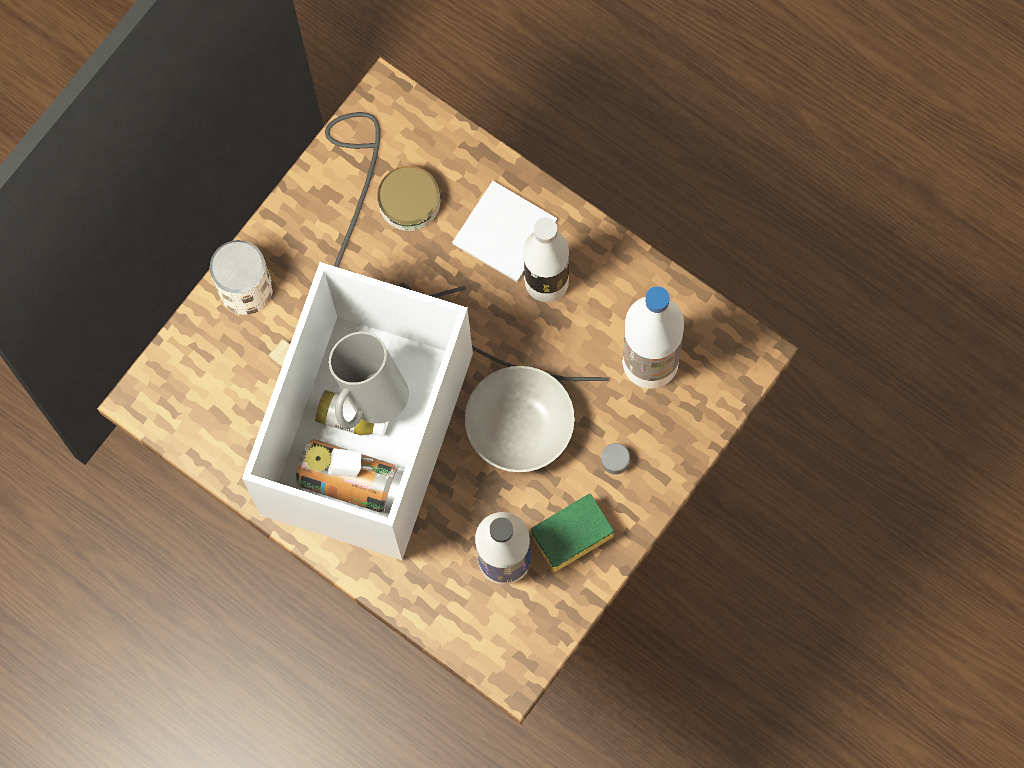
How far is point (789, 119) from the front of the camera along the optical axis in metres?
4.652

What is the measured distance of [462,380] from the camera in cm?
377.5

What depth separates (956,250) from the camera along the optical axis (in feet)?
15.051

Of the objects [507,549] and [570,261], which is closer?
[507,549]

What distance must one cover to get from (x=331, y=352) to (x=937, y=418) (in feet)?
4.161

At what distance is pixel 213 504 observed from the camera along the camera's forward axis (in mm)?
4502

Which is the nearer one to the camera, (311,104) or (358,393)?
(358,393)

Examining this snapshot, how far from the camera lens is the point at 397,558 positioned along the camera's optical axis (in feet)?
12.217

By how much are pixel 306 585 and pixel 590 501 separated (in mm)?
891

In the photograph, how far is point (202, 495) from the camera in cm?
450.7

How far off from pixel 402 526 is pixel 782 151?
4.289 ft

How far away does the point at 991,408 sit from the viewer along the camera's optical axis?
451.8cm

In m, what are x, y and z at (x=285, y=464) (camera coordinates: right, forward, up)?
(-0.304, 3.761, -0.108)

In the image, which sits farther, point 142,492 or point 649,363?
point 142,492

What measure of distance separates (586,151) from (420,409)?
0.995 metres

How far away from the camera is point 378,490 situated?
3682mm

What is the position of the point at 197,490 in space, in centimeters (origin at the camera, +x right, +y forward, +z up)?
(-50.6, 450.9, -17.1)
